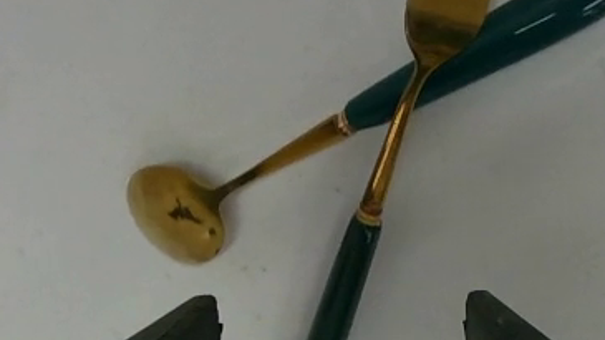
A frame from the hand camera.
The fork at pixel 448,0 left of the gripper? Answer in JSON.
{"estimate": false}
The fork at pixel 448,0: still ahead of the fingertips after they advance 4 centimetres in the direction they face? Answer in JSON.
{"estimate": true}
